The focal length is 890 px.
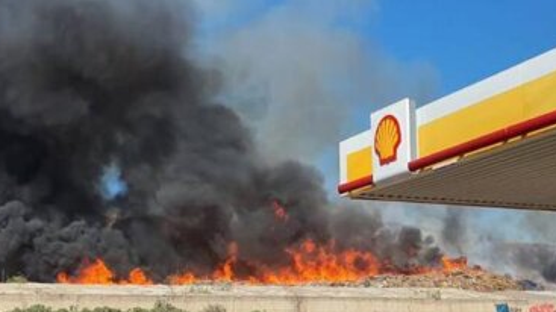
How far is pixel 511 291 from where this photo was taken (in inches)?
2989

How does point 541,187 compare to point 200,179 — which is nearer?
point 541,187

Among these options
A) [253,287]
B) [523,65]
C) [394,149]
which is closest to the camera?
[523,65]

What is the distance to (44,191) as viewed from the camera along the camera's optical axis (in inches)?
2797

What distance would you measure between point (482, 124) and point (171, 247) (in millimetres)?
65433

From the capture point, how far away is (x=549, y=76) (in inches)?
469

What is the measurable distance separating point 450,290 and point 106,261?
2683 cm

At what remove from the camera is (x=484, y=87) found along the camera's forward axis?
530 inches

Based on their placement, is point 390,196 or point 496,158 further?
point 390,196

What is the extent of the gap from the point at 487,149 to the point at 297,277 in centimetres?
6672

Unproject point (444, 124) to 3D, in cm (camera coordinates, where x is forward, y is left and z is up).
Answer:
(1450, -273, 51)

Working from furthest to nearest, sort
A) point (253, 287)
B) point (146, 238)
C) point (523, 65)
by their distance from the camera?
point (146, 238), point (253, 287), point (523, 65)

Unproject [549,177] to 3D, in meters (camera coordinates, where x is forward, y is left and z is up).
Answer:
(15.50, -4.82, -0.38)

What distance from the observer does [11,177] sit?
70.1 metres

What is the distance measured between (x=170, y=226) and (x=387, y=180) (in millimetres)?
62350

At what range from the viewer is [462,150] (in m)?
13.8

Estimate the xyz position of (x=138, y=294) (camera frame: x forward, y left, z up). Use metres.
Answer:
(53.21, 8.16, -8.19)

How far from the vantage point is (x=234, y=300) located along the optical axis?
54.3 metres

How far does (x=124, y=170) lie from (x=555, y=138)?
65356 millimetres

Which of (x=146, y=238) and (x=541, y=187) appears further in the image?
(x=146, y=238)

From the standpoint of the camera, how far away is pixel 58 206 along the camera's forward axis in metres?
71.6

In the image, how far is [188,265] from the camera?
78012 mm

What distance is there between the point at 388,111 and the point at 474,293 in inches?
2148
